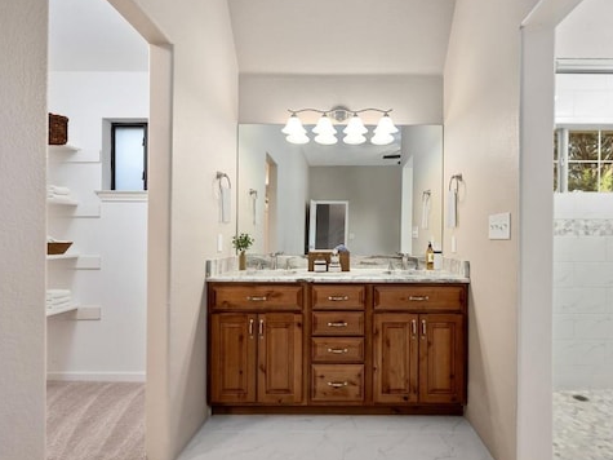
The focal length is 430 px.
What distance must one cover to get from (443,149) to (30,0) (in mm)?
2596

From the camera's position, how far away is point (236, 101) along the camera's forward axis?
10.5 ft

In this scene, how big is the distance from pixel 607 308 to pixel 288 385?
7.63 ft

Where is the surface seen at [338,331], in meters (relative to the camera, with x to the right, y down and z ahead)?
(0.21, 0.63, 2.62)

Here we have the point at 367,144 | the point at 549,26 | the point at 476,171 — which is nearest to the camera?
the point at 549,26

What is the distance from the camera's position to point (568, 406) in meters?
2.65

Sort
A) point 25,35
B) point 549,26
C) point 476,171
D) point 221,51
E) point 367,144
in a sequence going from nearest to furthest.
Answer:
point 25,35 → point 549,26 → point 476,171 → point 221,51 → point 367,144

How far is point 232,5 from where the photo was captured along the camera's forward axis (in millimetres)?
2898

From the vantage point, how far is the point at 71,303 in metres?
3.33

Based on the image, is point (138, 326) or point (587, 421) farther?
point (138, 326)

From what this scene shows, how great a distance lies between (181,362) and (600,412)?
2.57 m

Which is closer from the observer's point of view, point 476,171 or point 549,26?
point 549,26

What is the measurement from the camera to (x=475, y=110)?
2.37 meters

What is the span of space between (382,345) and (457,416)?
2.17 feet

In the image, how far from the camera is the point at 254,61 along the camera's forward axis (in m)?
3.13

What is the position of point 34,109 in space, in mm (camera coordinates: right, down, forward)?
(-704, -314, 1192)

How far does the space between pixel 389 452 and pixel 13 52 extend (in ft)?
7.30

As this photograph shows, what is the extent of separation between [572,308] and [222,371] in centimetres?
247

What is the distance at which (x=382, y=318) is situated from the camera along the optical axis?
2.60 meters

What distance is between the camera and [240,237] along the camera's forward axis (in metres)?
3.23

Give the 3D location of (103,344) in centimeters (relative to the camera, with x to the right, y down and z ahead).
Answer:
(-152, 87, 338)

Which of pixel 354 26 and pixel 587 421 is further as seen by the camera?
pixel 354 26

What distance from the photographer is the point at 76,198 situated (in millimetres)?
3380
